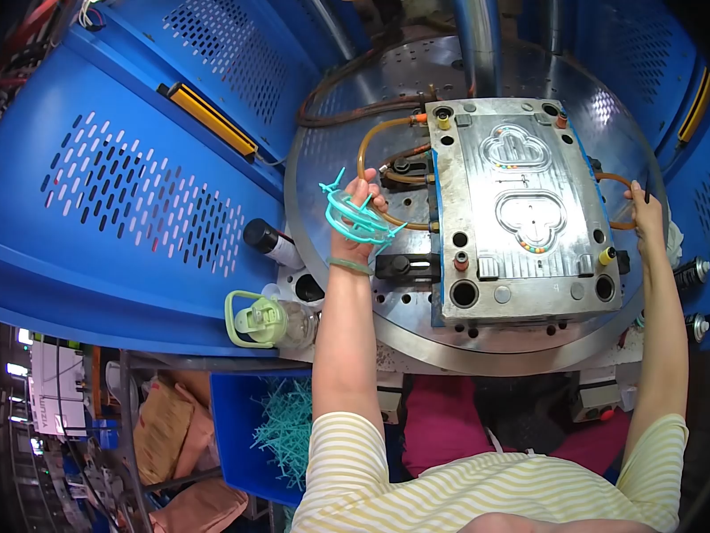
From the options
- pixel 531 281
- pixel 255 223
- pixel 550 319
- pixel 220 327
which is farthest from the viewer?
pixel 255 223

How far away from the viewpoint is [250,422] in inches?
38.54

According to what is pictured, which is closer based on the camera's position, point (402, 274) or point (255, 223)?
point (402, 274)

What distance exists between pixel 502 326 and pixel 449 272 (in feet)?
0.67

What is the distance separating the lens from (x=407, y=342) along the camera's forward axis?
474 mm

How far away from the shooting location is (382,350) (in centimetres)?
59.4

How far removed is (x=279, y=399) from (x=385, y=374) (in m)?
0.60

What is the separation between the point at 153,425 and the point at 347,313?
2001 millimetres

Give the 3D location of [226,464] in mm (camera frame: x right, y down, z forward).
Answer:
(-554, 854, 850)

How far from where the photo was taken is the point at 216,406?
0.94 metres

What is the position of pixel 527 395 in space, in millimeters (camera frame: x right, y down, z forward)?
(694, 506, 835)

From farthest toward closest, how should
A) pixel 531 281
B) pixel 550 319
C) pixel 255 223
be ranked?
1. pixel 255 223
2. pixel 550 319
3. pixel 531 281

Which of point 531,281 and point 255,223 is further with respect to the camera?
point 255,223

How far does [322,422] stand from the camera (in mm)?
298

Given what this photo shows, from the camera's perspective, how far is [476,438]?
48.3 cm

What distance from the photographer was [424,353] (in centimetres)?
45.8

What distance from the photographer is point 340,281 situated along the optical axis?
399mm

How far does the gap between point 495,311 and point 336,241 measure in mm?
246

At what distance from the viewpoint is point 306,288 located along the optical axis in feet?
2.21

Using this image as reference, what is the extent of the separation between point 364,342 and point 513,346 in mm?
274

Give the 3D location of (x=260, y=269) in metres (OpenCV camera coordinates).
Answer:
(-0.254, 0.007, 0.708)

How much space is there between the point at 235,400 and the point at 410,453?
83.6 cm
